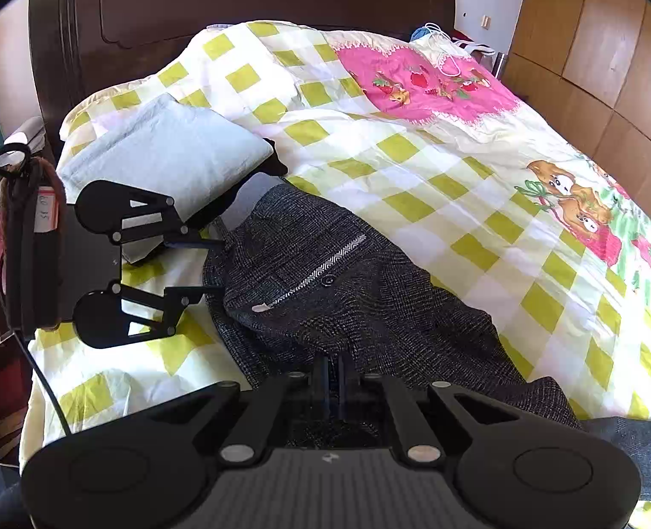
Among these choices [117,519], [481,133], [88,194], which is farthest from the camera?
[481,133]

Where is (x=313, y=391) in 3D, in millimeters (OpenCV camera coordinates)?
(-4, 39, 93)

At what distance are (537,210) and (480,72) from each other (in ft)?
2.766

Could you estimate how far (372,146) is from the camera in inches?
19.75

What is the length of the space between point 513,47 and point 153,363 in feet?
8.318

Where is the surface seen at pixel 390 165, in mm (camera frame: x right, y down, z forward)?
(101, -156, 478)

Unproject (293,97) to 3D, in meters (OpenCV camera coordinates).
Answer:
(-0.059, -0.312, 0.535)

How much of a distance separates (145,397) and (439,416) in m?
0.220

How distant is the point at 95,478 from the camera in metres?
0.037

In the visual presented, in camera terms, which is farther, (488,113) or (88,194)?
(488,113)

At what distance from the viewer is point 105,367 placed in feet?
0.721

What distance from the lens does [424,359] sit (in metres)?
0.237

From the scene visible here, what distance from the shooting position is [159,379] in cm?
21.3

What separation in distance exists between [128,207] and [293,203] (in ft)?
0.506

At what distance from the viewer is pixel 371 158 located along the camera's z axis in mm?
486

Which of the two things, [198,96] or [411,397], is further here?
[198,96]

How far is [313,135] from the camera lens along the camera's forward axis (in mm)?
492

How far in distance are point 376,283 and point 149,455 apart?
244 millimetres

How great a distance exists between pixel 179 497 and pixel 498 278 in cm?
36.9

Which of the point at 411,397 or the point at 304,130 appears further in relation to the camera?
the point at 304,130

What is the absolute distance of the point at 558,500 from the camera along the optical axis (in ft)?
0.104

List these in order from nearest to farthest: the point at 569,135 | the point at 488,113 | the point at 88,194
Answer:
the point at 88,194 → the point at 488,113 → the point at 569,135

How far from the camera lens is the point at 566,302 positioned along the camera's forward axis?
32.0 centimetres
